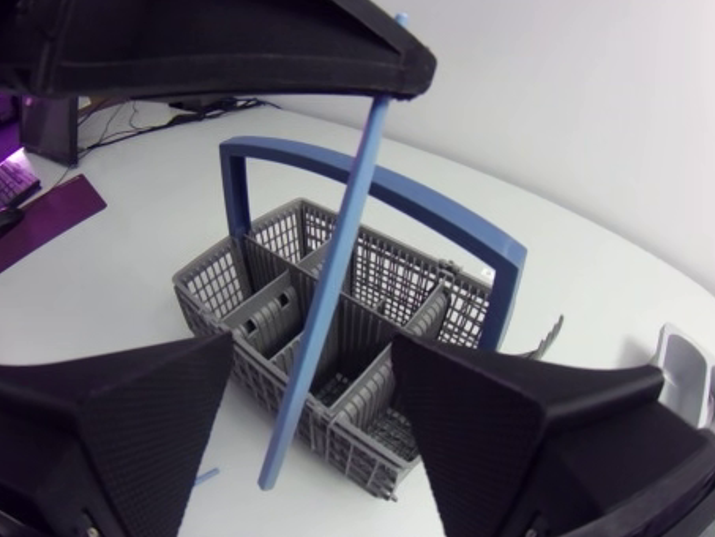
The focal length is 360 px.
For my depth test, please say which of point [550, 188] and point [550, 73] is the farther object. Point [550, 188].
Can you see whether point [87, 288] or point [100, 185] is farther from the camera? Point [100, 185].
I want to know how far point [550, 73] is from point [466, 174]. 25.0 cm.
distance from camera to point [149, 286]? 40.0 cm.
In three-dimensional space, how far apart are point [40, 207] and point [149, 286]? 46.2 cm.
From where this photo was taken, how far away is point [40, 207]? 53.9 cm.
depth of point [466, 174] 63.5 cm.
